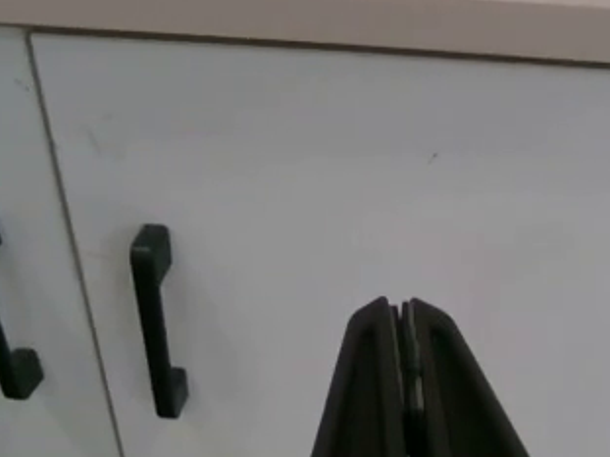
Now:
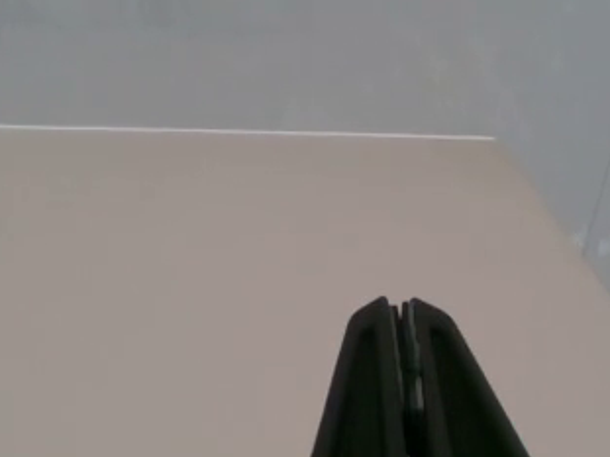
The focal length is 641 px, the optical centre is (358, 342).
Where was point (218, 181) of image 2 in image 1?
out of view
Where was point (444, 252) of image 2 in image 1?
out of view
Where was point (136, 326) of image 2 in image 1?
out of view
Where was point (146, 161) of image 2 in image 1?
out of view
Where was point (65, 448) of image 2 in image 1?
out of view
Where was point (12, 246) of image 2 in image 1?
out of view
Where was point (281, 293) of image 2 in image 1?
out of view
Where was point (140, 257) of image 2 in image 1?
out of view
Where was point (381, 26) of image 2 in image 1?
out of view
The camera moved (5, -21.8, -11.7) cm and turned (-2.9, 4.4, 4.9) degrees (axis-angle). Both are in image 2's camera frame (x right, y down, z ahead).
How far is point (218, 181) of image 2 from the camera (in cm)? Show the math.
Same point in image 1: out of view, so can't triangulate
Depth ~ 56.5 cm
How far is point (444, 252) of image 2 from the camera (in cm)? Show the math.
Same point in image 1: out of view, so can't triangulate
Depth ~ 50.7 cm
